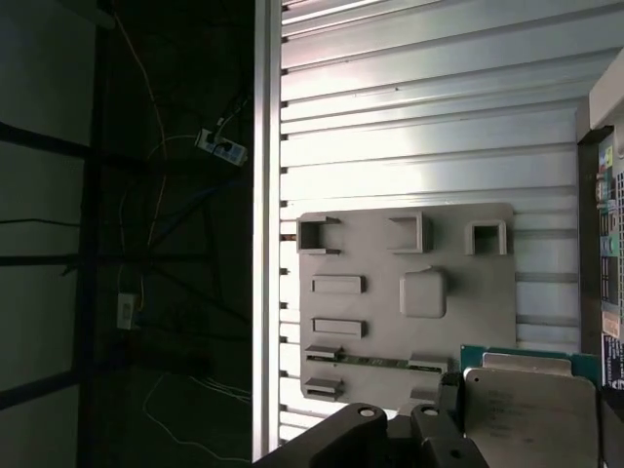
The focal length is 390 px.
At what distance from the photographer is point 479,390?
0.510 ft

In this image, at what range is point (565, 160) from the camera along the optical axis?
0.325m

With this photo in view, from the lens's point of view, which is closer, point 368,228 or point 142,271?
point 368,228

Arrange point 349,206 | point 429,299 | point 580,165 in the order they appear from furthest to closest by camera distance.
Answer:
point 349,206 → point 580,165 → point 429,299

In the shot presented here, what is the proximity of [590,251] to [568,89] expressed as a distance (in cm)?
14.0

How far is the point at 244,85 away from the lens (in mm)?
1361

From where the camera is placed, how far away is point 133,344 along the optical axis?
150.3cm

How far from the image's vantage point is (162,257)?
4.823 ft

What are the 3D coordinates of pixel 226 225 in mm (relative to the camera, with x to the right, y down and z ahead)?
(-294, -56, 1365)

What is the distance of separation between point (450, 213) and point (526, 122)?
4.01 inches

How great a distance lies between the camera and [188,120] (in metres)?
1.448

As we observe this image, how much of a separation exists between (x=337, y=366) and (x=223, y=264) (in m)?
1.037

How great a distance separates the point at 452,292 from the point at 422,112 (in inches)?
6.83

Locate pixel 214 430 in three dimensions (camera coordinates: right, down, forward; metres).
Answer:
(-0.336, 0.666, 1.353)

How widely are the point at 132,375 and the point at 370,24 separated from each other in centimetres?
153.3

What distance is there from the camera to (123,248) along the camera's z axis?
1.542 meters

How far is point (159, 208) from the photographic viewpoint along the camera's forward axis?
1.487 m

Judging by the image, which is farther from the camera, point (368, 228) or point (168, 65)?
point (168, 65)

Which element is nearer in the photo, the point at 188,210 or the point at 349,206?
the point at 349,206

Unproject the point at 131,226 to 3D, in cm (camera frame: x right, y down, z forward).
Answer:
(-71.4, -5.9, 153.4)

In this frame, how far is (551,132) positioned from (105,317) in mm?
1652

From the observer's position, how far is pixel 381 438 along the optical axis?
4.36 inches

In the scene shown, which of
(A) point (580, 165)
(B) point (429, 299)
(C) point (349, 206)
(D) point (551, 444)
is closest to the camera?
(D) point (551, 444)
